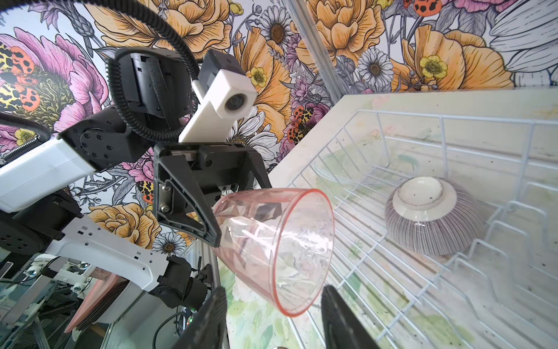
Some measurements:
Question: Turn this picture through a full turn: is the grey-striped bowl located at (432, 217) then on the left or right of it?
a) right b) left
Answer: a

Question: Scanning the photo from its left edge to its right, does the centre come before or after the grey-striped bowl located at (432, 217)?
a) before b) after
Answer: a

